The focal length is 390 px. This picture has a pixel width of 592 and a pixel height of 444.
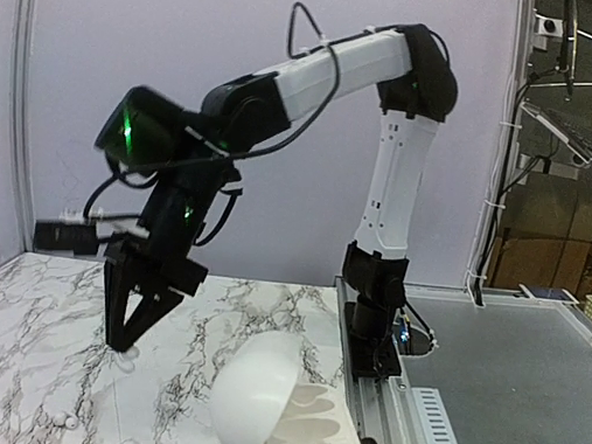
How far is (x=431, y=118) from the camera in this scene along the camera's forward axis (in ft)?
1.501

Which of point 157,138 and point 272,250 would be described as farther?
point 272,250

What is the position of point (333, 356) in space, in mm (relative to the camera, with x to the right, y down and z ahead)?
(52, 188, 528)

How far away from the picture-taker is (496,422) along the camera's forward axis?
0.407 metres

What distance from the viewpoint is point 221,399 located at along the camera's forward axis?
0.073 metres

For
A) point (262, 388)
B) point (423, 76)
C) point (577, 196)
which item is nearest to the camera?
point (262, 388)

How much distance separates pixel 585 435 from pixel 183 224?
55.5 cm

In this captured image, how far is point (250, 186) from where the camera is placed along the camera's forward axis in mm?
745

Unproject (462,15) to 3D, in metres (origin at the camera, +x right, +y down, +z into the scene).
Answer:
(0.306, -0.388, 0.623)

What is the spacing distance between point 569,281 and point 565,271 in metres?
0.103

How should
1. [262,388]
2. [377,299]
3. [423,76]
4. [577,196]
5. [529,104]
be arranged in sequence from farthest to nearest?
[577,196] → [529,104] → [377,299] → [423,76] → [262,388]

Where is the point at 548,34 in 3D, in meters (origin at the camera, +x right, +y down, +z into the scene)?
(0.476, -0.368, 0.592)

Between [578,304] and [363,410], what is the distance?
26.29 inches

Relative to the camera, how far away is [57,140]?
746 millimetres

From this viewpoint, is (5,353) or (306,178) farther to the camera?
(306,178)

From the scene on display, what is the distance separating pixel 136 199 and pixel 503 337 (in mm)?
754

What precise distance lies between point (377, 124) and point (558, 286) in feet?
8.810

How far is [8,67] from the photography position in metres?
0.664

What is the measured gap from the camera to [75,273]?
2.256ft

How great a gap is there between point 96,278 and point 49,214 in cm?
26.2

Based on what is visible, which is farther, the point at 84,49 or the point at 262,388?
the point at 84,49

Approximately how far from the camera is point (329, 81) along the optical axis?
15.11 inches

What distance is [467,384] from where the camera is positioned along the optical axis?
0.480 m
